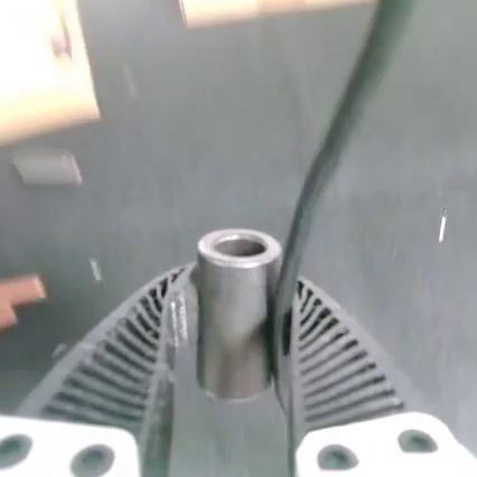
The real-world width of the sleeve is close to 0.7 in.
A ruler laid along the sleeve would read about 1.6 in.
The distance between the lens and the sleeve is 4.6 in.
